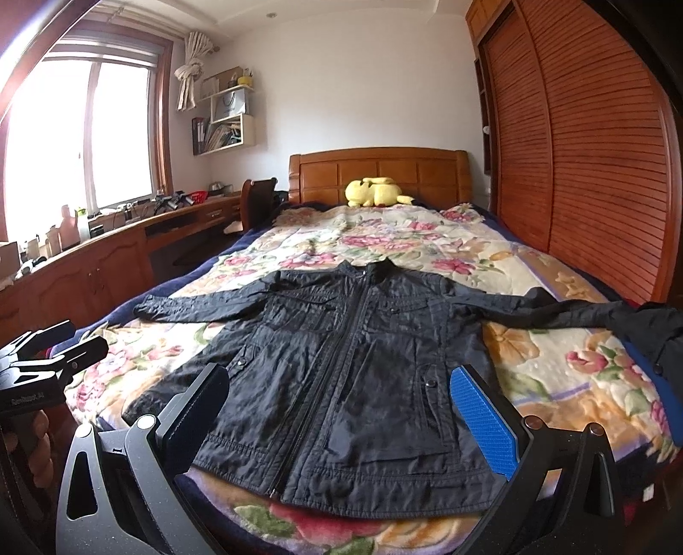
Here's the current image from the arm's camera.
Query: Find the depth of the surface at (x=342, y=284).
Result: 65.6 cm.
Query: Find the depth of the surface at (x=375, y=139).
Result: 183.1 cm.
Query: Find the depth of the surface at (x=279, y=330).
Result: 49.0 cm.
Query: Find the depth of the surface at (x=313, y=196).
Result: 198.7 cm.
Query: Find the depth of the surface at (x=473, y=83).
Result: 144.7 cm.
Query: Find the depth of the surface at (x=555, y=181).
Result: 72.5 cm.
